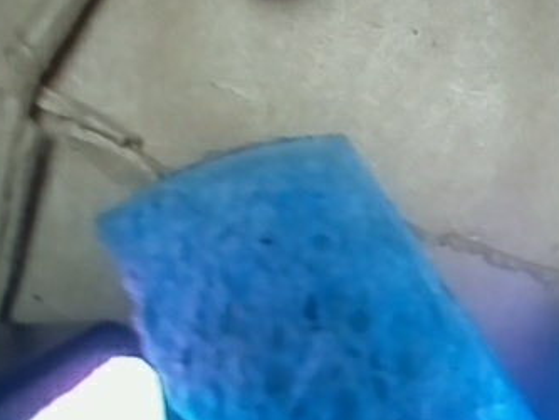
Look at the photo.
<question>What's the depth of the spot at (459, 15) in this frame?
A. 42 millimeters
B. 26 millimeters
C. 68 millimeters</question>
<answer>C</answer>
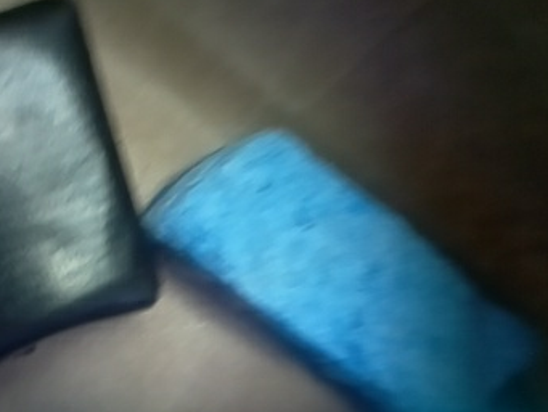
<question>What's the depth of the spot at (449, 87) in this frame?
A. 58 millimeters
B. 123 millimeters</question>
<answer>B</answer>
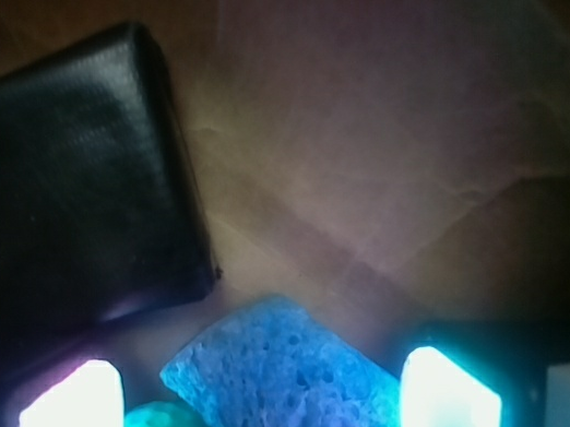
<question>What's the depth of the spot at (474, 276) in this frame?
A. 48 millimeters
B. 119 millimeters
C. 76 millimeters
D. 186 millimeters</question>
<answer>C</answer>
